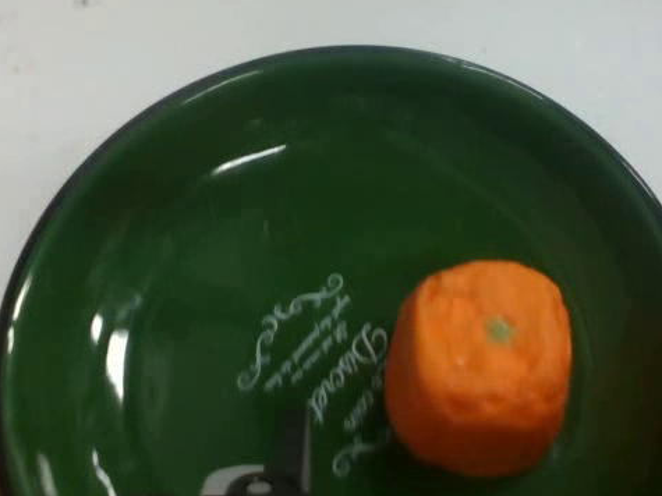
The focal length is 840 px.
[request] Is the distance from the camera to pixel <328, 375> greater than the distance to the orange fruit at pixel <481, 365>?
1. No 2. Yes
[reply] 2.
[request] Please give distance of pixel <282, 234> from the glossy green plate at pixel <184, 290>.
1. 7.4 cm 2. 4.0 cm
[reply] 2.
[request] What distance separates the orange fruit at pixel <481, 365> from pixel <328, 375>?
1. 31.9 cm 2. 6.8 cm 3. 14.7 cm
[reply] 2.
